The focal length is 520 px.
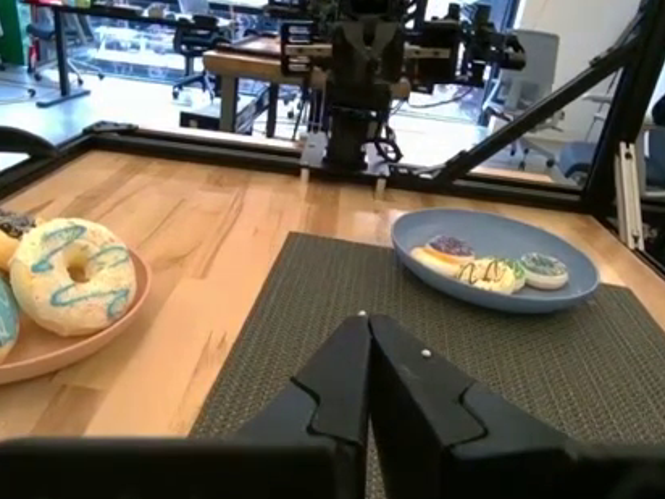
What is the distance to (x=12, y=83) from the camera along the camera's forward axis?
4501mm

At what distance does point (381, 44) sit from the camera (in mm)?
514

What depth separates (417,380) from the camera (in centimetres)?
7.5

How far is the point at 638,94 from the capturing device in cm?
70.7

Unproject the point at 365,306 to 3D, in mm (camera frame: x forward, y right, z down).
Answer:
(450, 28, 49)

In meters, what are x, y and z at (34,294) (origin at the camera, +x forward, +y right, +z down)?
(0.323, -0.187, 0.028)

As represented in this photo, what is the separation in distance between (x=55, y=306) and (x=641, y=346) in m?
0.46

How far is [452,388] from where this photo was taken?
0.07m

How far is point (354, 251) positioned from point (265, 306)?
14.7cm

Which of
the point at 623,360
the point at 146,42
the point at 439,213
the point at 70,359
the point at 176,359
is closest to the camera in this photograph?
the point at 70,359

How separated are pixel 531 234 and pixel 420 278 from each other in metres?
0.16

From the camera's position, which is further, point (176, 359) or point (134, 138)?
point (134, 138)

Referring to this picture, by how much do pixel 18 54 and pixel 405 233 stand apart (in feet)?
16.92

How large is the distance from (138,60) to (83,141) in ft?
12.85

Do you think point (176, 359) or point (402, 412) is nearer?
point (402, 412)

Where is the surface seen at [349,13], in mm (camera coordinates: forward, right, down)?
(546, 18, -246)

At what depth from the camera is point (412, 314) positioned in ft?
1.46

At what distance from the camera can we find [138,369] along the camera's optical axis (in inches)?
13.38

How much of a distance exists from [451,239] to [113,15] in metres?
3.92

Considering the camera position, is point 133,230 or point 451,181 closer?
point 133,230

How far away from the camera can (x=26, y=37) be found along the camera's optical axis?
4.47 m

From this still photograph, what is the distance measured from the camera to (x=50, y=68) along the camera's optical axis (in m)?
4.59

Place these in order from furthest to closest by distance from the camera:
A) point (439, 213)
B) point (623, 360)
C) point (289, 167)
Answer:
point (289, 167) > point (439, 213) > point (623, 360)
